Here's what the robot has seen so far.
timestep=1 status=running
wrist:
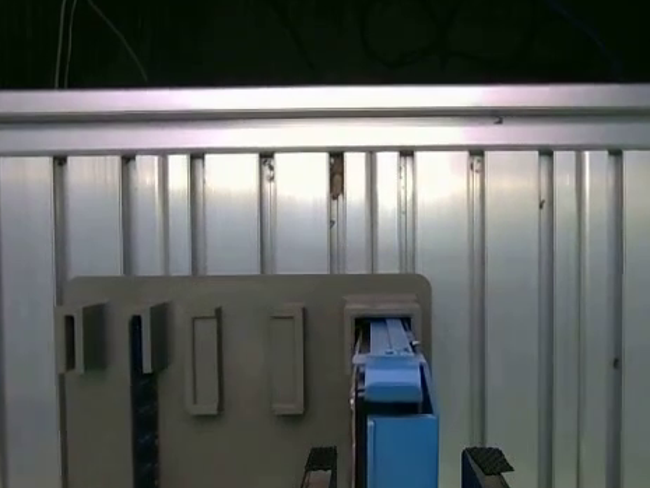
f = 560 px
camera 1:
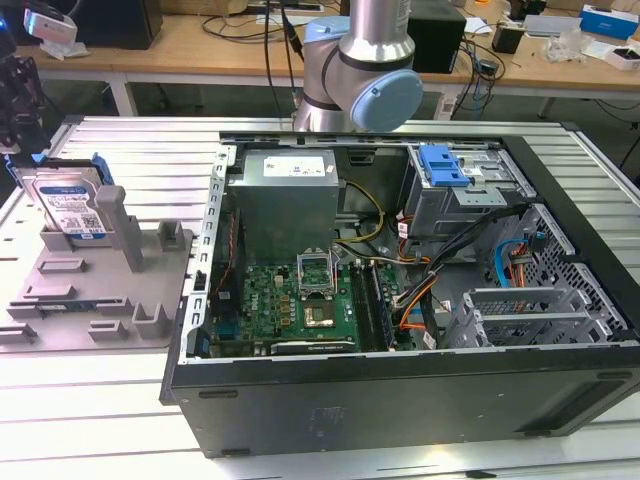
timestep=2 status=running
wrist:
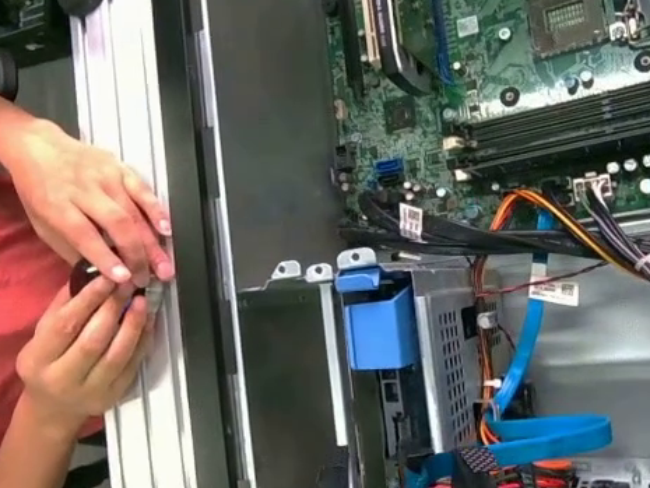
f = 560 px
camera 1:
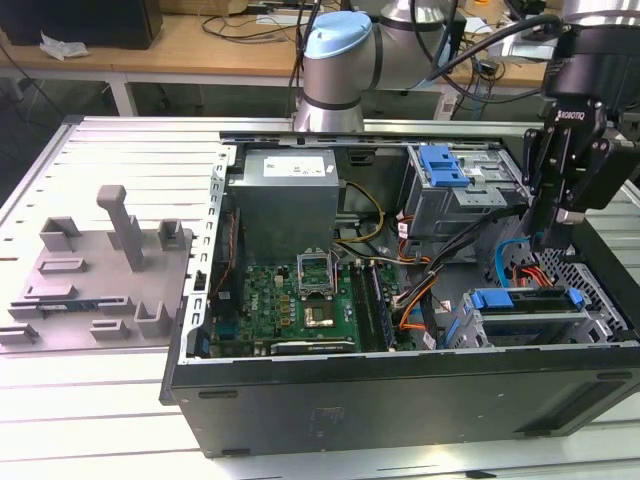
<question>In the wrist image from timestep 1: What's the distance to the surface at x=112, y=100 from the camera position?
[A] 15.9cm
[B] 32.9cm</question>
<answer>[B]</answer>
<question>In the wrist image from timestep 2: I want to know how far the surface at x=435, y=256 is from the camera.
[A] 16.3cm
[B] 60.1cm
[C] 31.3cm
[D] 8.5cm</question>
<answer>[C]</answer>
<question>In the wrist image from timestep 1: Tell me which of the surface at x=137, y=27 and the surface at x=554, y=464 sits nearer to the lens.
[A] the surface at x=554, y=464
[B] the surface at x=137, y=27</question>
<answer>[A]</answer>
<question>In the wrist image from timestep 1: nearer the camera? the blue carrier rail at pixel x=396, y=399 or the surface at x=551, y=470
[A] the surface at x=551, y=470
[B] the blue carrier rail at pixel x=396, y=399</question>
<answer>[B]</answer>
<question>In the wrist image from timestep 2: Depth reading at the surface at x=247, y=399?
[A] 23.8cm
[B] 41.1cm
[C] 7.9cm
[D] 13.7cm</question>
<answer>[A]</answer>
